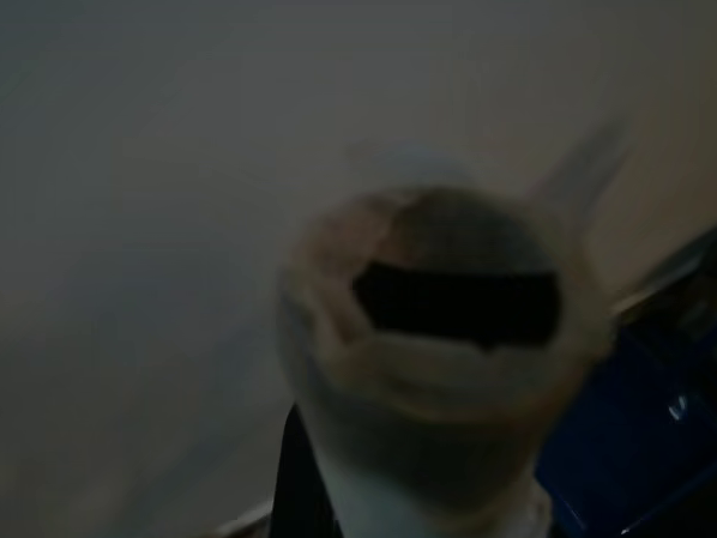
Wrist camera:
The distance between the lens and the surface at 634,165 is 360 millimeters.
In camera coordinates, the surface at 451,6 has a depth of 205 millimeters.
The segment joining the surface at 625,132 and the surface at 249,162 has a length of 258 millimeters.
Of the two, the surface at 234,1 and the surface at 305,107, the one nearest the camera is the surface at 234,1.
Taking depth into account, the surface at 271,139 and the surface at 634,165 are 286 millimeters apart.
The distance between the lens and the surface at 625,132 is 326 millimeters.
